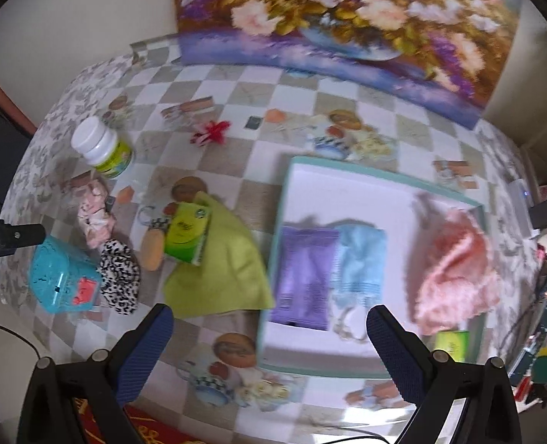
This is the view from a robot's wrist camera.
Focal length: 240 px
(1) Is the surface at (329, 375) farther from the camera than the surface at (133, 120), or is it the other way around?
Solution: surface at (133, 120)
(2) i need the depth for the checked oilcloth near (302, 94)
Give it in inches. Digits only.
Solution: 13.2
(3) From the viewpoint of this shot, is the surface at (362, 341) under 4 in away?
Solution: Nope
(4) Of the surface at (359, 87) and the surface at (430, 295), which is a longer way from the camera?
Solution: surface at (359, 87)
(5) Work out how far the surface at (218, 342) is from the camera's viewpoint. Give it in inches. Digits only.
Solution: 9.2
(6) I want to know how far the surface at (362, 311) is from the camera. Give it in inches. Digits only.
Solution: 9.3
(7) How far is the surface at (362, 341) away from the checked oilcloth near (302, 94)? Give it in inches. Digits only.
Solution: 14.1
